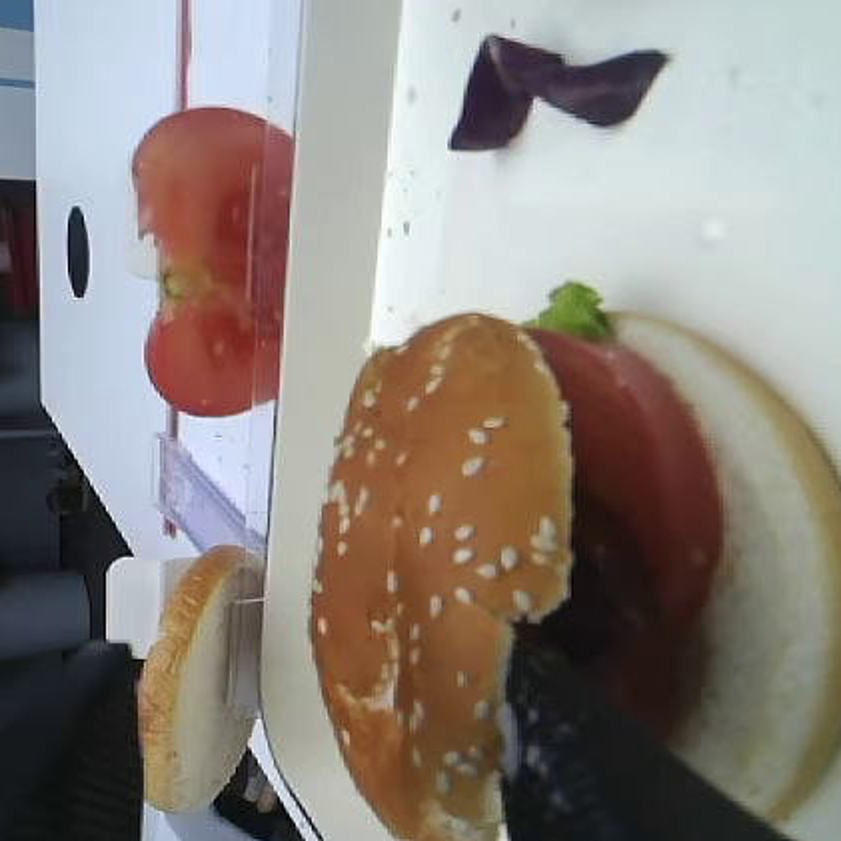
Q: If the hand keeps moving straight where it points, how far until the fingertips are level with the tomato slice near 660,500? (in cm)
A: Approx. 4.1 cm.
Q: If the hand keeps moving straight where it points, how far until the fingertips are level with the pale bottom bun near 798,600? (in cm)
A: Approx. 2.7 cm.
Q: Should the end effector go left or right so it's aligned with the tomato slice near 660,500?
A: Going by the photo, right.
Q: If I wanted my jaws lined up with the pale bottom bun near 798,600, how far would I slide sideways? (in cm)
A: My estimate is 7.0 cm to the right.
